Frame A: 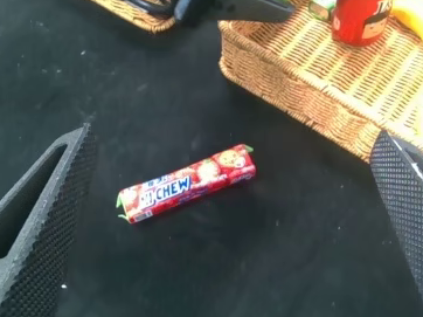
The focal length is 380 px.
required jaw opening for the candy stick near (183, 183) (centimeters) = 3
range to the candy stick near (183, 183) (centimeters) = 35
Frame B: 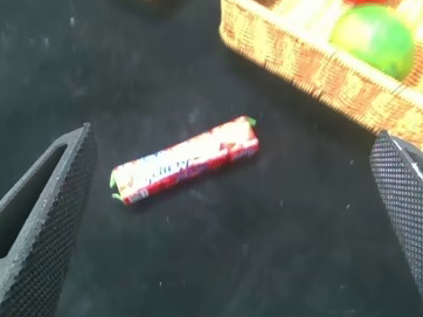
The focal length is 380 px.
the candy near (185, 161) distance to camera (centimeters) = 32
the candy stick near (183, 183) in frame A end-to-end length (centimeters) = 13
